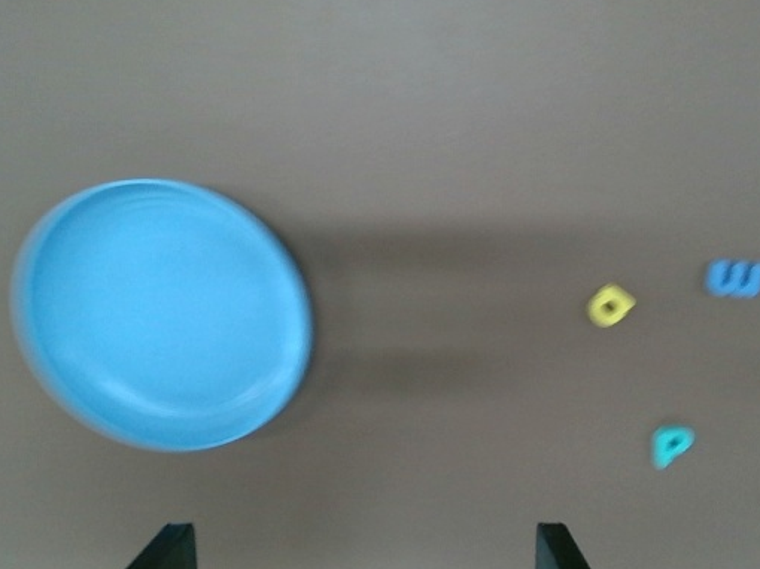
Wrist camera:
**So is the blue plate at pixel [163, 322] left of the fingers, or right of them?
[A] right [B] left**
[B] left

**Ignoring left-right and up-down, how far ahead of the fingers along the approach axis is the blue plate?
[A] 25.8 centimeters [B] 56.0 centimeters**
[A] 25.8 centimeters

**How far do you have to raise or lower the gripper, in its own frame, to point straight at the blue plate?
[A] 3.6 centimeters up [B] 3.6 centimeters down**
[A] 3.6 centimeters up

